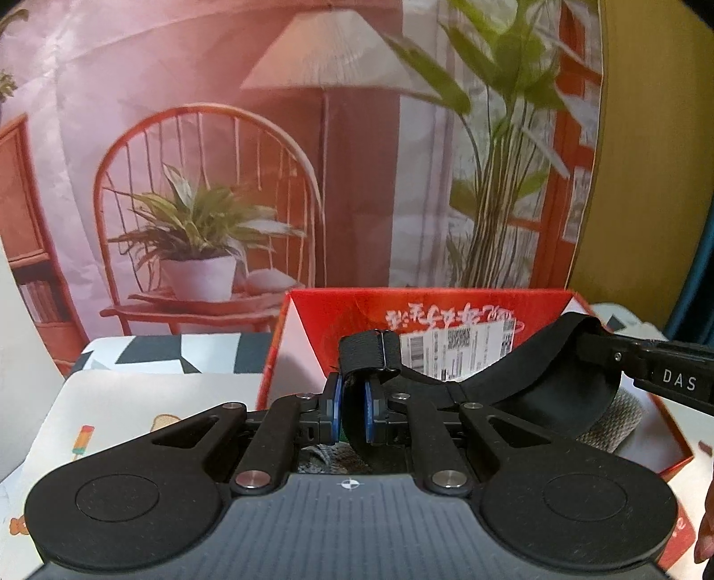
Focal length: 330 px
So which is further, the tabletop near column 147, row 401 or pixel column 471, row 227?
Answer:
Pixel column 471, row 227 is further away.
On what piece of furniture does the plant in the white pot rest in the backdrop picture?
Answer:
On a chair
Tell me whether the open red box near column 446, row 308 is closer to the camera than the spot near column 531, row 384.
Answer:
No
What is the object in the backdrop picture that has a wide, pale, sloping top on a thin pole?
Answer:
A lamp
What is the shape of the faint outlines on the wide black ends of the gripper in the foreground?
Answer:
Round, oval-looking
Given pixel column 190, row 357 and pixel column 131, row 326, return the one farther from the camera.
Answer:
Pixel column 131, row 326 is the more distant one.
